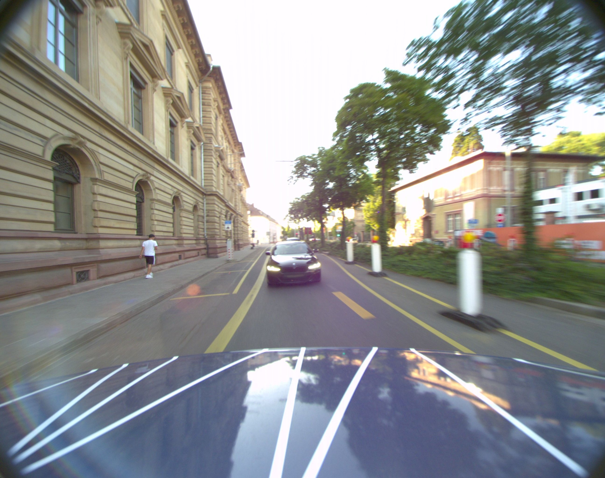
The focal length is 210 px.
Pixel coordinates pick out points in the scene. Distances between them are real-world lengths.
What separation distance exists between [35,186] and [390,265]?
11374 mm

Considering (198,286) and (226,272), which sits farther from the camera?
(226,272)

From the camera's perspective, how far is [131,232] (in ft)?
28.5

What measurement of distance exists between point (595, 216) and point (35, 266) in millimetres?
30851

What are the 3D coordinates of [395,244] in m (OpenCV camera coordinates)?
(17.12, 0.50, 39.47)

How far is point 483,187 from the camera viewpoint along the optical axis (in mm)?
23270

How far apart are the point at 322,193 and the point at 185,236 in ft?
34.7

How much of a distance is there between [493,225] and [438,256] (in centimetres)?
2081

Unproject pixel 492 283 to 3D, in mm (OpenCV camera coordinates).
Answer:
(4627, 1029, 5211)

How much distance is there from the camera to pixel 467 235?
671 inches

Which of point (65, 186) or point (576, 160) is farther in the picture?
point (576, 160)

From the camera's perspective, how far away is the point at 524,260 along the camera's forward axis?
4963 millimetres

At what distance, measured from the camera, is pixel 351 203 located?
1562 centimetres

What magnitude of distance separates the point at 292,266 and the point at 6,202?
6610 mm

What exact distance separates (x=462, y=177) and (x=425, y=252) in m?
23.1

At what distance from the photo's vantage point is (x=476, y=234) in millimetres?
16312

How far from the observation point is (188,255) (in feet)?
46.4

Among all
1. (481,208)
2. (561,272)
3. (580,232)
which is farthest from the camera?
(481,208)

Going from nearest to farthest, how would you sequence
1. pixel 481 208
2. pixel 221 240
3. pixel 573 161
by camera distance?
pixel 221 240
pixel 481 208
pixel 573 161

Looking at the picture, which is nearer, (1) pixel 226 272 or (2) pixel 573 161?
(1) pixel 226 272

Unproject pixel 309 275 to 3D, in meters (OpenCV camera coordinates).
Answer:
(0.21, 1.16, 7.22)

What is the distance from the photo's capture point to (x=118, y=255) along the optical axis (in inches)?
306

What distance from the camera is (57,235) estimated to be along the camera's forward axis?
6.25 metres
